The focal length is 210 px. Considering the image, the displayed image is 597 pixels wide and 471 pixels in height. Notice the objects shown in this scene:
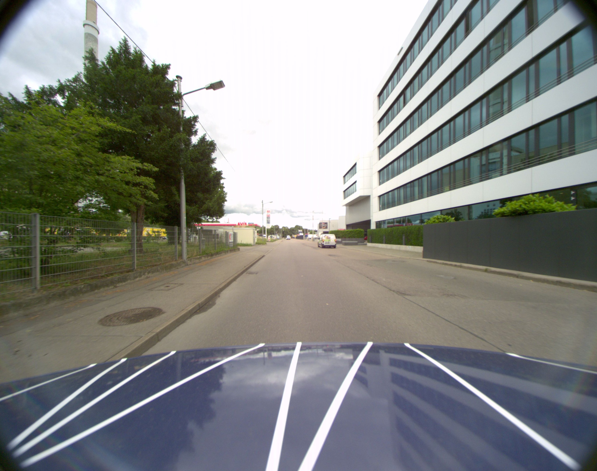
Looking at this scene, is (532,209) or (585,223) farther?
(532,209)

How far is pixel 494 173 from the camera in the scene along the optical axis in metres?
13.3

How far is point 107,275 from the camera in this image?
6.45 meters

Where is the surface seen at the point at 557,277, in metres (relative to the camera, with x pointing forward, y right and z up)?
(5.96, 7.34, -1.12)

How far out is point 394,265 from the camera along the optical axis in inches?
425

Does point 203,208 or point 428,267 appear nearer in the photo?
point 428,267

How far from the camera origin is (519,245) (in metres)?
6.96

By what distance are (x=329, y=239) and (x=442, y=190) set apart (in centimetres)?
1195

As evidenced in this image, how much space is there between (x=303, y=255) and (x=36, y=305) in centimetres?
1490

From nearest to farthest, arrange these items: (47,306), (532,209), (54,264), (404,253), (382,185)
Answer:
(47,306), (54,264), (532,209), (404,253), (382,185)

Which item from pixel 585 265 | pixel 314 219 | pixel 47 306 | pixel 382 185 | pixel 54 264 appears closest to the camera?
pixel 47 306

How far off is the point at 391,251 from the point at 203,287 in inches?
675

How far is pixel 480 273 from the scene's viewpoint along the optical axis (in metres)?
7.76

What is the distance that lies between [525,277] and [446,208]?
38.9 feet

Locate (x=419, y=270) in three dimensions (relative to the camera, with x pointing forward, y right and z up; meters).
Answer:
(9.02, 5.14, -1.40)

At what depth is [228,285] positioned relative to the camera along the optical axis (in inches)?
275

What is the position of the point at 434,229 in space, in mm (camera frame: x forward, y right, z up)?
(11056, 7111, 436)

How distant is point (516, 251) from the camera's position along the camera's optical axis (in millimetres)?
7052

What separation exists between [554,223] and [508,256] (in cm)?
164

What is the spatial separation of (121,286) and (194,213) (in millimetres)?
12498

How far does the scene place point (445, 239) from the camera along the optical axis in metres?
10.3

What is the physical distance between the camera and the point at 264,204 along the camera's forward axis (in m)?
40.3

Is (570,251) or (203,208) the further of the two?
(203,208)
